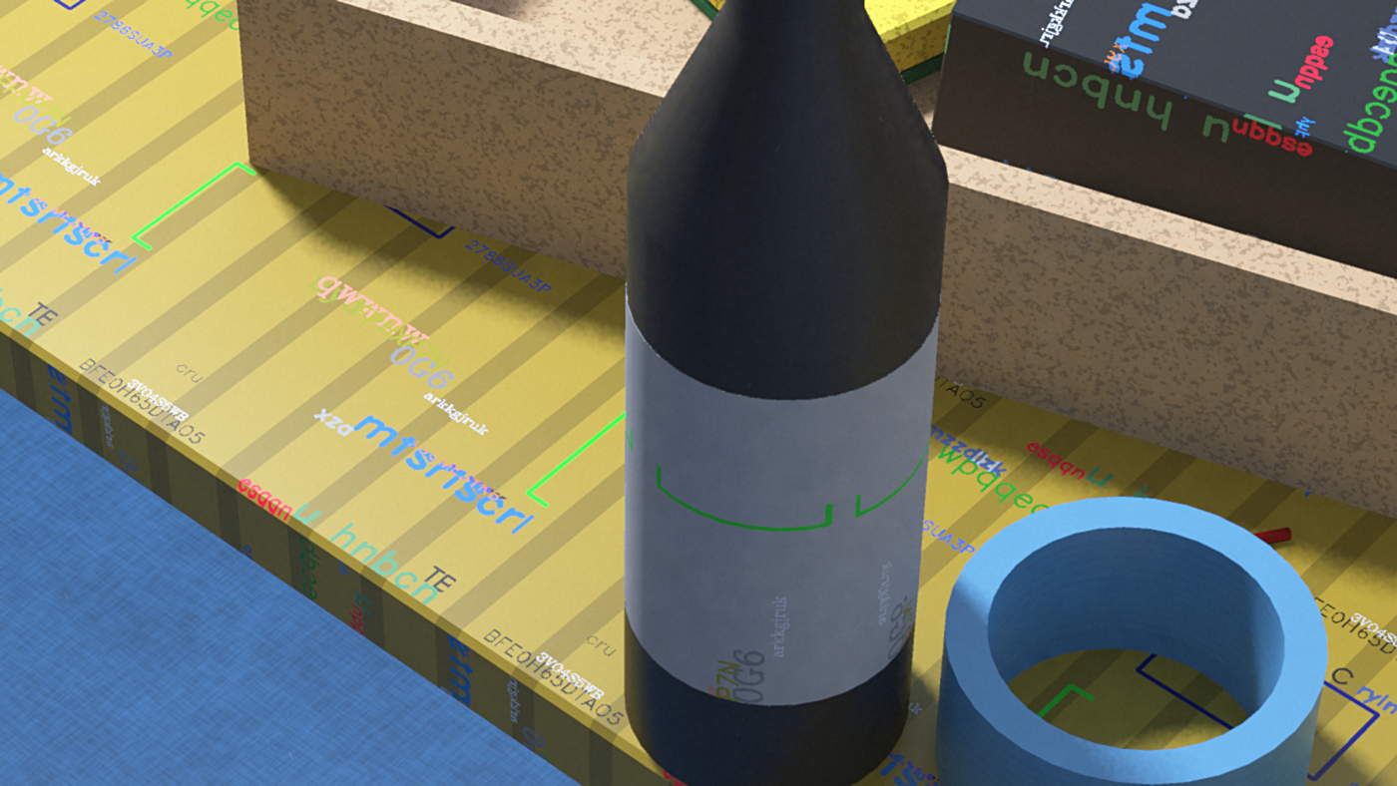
> Tell me the distance from the viewpoint to the surface at (x=995, y=687). Tell me briefly.
About 1094 mm from the camera.
> Distance of the surface at (x=915, y=530) from the lens? Tell me briefly.
Estimated at 1087 mm.
> Do you think the surface at (x=559, y=782) or the surface at (x=1296, y=298) is closer to the camera? Answer in a sentence.
The surface at (x=1296, y=298) is closer.
> I want to know how far the surface at (x=1259, y=391) is from the camera. Answer in a sentence.
That's 1192 mm.
> From this vantage point, how far off is the surface at (x=145, y=117)? Answer in a sentence.
The surface at (x=145, y=117) sits about 1312 mm away.
> From this vantage point, how far off is the surface at (x=494, y=310)? Answer in a sentence.
I'd estimate 1256 mm.
